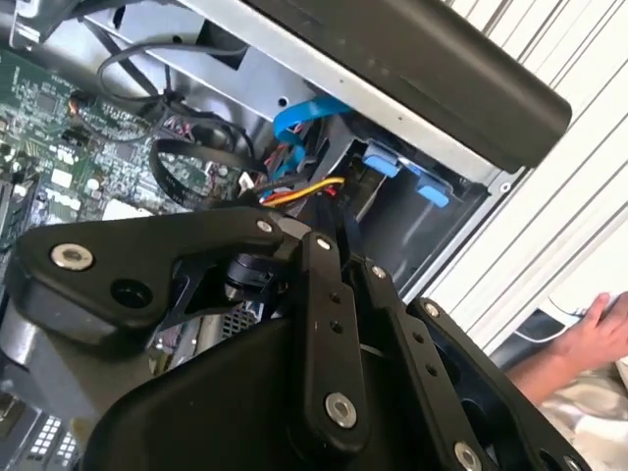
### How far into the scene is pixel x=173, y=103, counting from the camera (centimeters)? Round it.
I'd say 28cm.

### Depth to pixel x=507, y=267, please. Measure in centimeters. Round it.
The camera is 43cm from pixel x=507, y=267.

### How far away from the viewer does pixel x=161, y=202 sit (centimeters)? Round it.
Depth: 32cm.

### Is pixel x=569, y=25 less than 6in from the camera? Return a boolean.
False

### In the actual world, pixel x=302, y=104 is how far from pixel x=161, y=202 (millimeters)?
Somewhere around 202mm.

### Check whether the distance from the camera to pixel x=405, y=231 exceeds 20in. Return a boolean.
False

